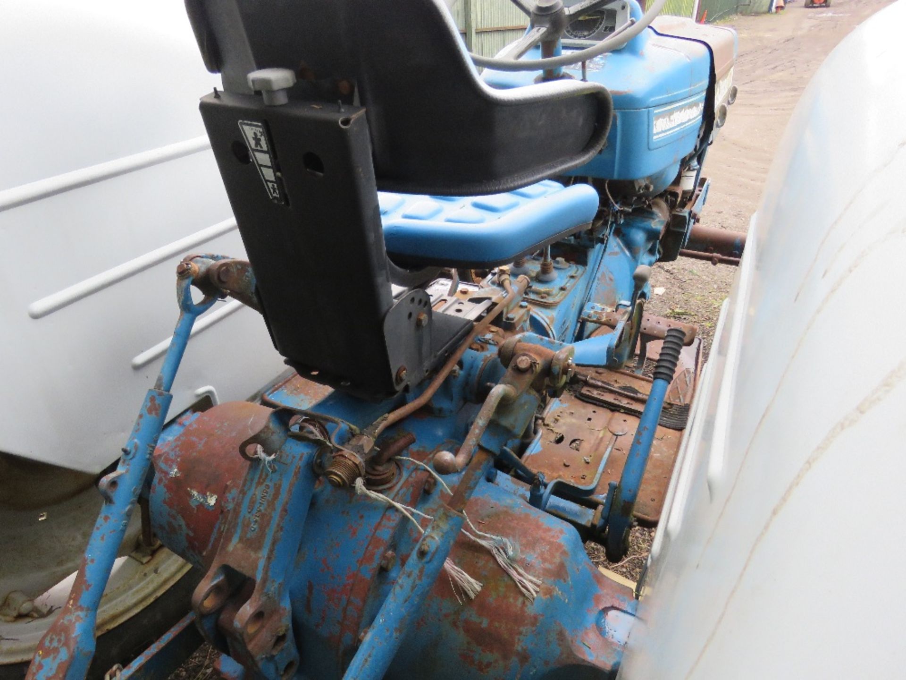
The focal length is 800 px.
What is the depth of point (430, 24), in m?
1.018
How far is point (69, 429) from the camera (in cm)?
155.8
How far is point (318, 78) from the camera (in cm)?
108.0
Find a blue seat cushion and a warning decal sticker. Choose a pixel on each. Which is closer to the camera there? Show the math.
Blue seat cushion: at (483, 223), depth: about 137.9 cm
Warning decal sticker: at (263, 158), depth: about 112.7 cm
Depths: 112.7 < 137.9
Closer: warning decal sticker
